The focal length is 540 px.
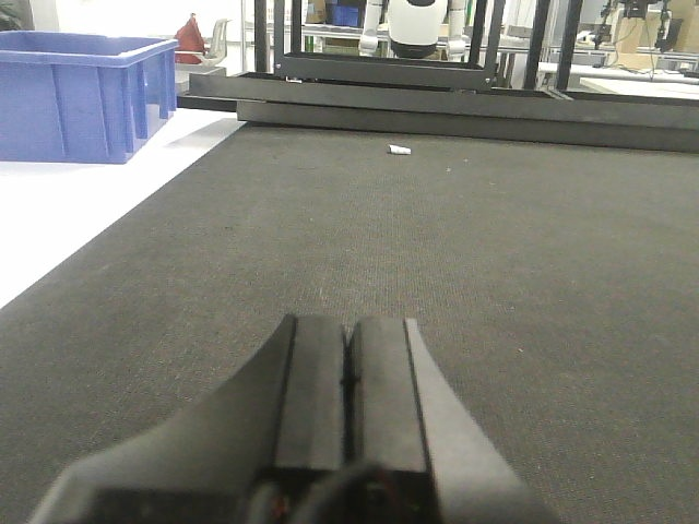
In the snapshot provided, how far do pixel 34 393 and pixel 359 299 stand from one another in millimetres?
223

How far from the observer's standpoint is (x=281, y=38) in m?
1.631

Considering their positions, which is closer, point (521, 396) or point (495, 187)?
point (521, 396)

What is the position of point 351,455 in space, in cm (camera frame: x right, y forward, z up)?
(0.2, 7.6, -3.1)

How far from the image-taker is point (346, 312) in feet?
1.317

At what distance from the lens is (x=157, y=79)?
40.80 inches

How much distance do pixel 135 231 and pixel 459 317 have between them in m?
0.323

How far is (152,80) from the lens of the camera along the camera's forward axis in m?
0.994

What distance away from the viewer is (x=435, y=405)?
3.41 inches

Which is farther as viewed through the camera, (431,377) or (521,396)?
(521,396)

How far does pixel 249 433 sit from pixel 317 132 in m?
0.929

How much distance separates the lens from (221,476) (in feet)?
0.208

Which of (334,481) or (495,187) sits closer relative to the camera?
(334,481)

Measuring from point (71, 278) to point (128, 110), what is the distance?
477mm

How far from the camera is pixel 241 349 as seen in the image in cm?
35.1

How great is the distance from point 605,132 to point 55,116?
906mm

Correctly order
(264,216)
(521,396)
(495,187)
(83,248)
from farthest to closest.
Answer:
(495,187)
(264,216)
(83,248)
(521,396)

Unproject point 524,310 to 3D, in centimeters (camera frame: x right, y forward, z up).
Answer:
(14.4, 41.7, -5.6)

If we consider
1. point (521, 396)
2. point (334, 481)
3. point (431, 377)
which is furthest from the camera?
point (521, 396)

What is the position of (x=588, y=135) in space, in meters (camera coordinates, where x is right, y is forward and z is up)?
(0.446, 0.967, 0.182)

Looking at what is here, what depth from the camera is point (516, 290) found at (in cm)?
44.6

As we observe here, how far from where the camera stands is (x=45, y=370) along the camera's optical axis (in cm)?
32.5

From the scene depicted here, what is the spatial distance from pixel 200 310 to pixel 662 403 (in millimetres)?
305
